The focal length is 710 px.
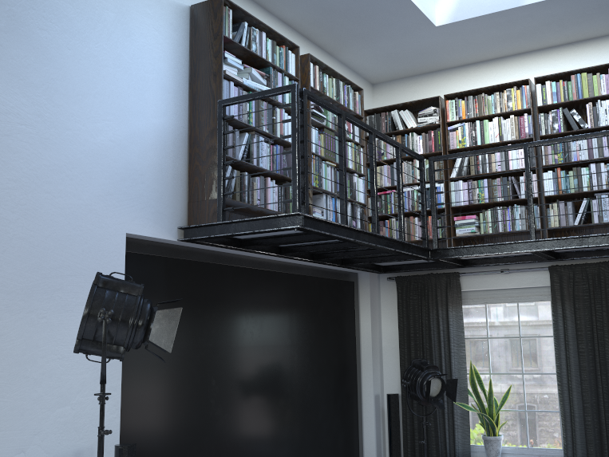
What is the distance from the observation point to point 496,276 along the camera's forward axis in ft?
22.3

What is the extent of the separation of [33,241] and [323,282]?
329cm

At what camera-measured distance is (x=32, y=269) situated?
3758 mm

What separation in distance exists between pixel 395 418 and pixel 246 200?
122 inches

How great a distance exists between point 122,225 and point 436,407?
3.47 meters

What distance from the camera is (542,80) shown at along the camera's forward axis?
6590mm

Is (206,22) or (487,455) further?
(487,455)

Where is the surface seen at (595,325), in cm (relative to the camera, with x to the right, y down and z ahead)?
(257, 85, 616)

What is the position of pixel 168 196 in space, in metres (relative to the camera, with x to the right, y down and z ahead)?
(-0.90, -0.21, 4.71)

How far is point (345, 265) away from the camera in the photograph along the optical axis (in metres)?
6.60

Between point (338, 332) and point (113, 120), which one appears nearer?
point (113, 120)

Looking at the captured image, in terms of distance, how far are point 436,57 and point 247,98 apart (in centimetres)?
307

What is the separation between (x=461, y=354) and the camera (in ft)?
22.3

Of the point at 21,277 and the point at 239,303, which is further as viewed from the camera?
the point at 239,303

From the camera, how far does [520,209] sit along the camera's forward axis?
6.49 m

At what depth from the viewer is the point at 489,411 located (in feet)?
21.6

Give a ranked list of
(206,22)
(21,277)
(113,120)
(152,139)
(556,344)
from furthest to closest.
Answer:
(556,344), (206,22), (152,139), (113,120), (21,277)

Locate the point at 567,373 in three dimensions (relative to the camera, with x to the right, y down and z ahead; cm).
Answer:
(235, 130, 627)

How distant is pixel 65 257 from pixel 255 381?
212 cm

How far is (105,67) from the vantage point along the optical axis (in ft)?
14.2

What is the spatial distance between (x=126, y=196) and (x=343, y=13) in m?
2.76

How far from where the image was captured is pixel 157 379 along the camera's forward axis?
4.64 m

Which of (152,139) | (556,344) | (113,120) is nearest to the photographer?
(113,120)
